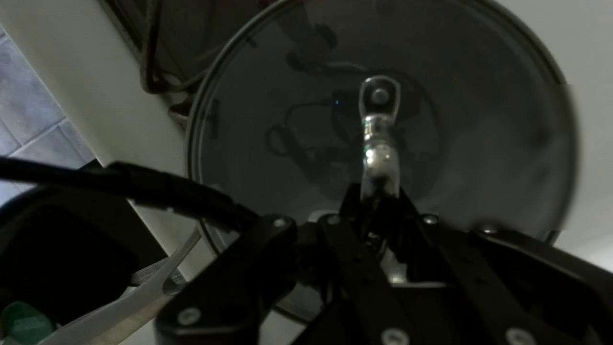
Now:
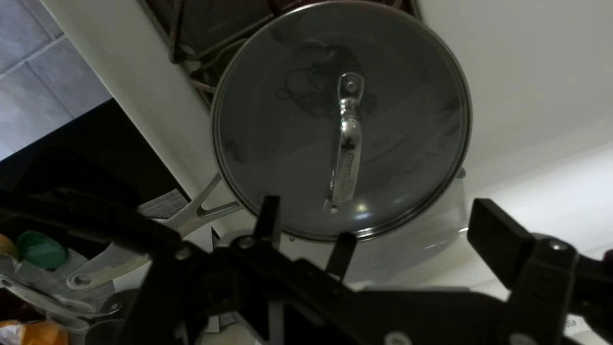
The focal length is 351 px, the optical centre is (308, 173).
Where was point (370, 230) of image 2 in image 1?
hidden
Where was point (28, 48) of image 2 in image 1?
[60, 113]
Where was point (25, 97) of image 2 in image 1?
[54, 159]
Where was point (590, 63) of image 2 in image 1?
out of view
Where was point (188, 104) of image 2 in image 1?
[173, 145]
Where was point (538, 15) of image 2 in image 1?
out of view
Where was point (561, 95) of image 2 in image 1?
out of view
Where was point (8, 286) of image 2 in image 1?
out of view
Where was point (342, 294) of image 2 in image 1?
on the gripper
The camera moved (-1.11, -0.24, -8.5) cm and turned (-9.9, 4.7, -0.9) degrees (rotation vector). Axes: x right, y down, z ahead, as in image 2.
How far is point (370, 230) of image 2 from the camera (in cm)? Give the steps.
In image 1: hidden, so can't triangulate
Depth by eye ≈ 31.9 cm
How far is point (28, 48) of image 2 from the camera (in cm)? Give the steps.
In image 1: (60, 113)
Lens distortion: small
With the camera's turn undone = (60, 113) rotated by (9.9, -4.7, 0.9) degrees = (2, 37)
Parallax in x = 2 - 28 = -26 px
Pixels from centre = 2 - 308 = -306 px
Depth = (focal length * move right - pixels from centre * move ahead) / parallax = (351 * (-1.11) - (-306) * (-8.5)) / (-26) = (-389.61 - 2601) / (-26) = -2990.61 / (-26) = 115.0 cm
